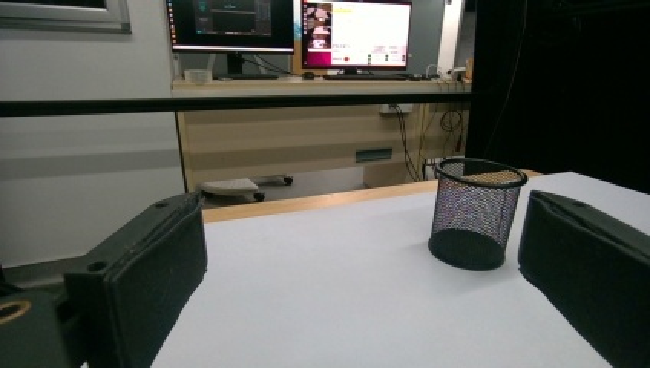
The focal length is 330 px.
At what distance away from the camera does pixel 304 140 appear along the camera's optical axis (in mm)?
1563

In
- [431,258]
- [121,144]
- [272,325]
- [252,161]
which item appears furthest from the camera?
[252,161]

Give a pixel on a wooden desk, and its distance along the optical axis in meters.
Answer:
(307, 131), 1.551 meters

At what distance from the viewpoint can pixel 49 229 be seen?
1.278 meters

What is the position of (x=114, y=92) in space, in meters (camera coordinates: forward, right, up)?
(1.205, -0.772, 0.333)

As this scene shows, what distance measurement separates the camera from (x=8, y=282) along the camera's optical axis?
1.283 meters

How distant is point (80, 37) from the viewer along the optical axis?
112.0cm

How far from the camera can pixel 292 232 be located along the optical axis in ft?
1.383

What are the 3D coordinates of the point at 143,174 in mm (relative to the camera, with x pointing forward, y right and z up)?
(1326, -731, 40)

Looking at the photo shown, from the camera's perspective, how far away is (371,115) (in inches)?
64.15

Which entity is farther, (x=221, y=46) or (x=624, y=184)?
(x=221, y=46)

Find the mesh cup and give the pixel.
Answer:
[476,213]

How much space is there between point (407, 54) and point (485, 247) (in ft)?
5.778

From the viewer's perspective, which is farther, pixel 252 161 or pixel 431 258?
pixel 252 161

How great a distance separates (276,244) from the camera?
1.292 feet

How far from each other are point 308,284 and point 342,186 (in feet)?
6.486

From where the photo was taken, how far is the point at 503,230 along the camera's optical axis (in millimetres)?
337

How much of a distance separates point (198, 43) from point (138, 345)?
1801mm

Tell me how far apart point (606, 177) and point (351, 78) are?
117.4 cm
